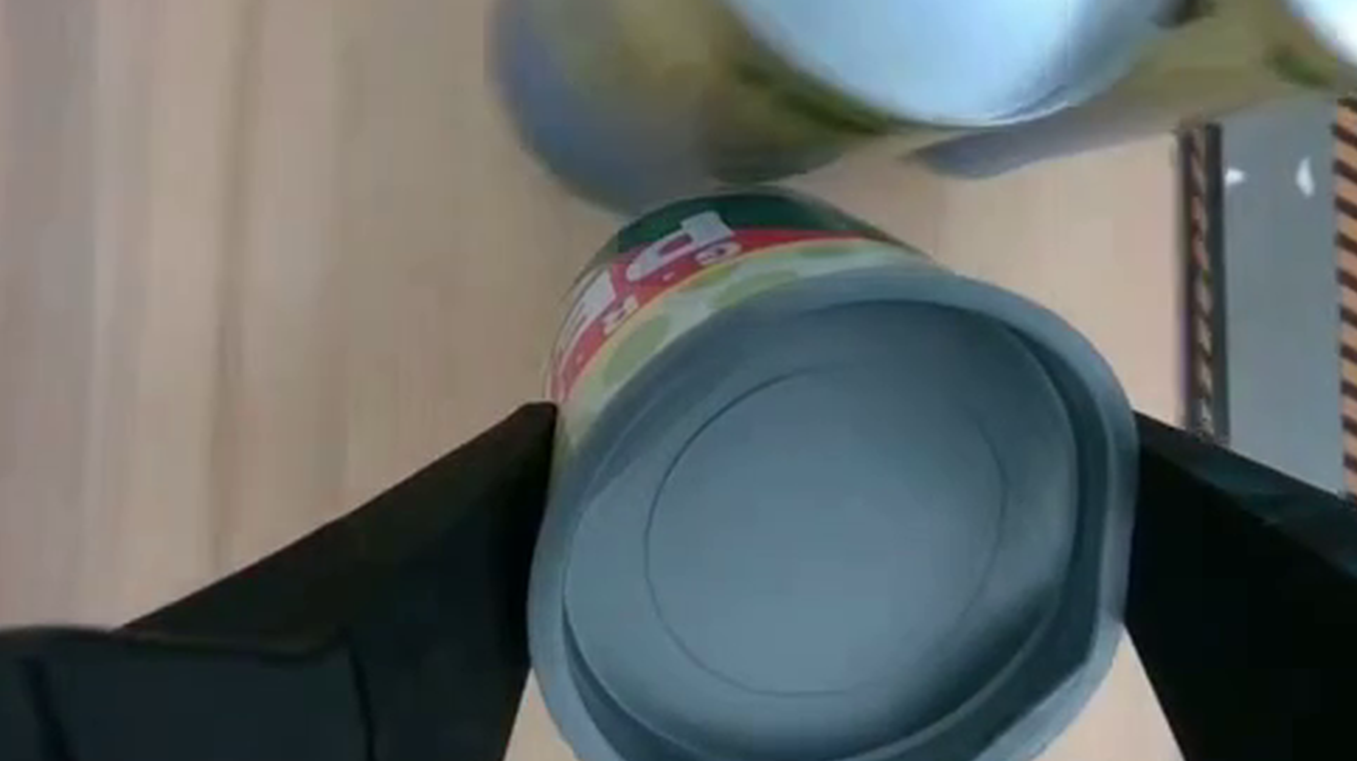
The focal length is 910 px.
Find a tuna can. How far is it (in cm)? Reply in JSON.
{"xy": [830, 557], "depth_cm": 9.6}
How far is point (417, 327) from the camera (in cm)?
20.7
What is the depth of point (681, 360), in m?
0.083
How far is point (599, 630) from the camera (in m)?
0.090
